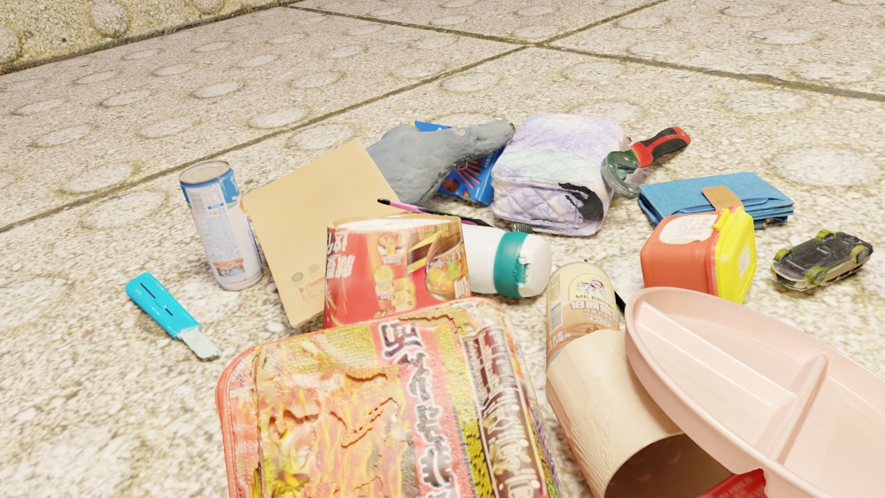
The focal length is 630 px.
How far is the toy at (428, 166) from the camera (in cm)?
76.1
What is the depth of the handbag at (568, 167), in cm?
75.3
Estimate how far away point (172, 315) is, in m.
0.640
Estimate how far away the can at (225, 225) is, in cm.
67.3
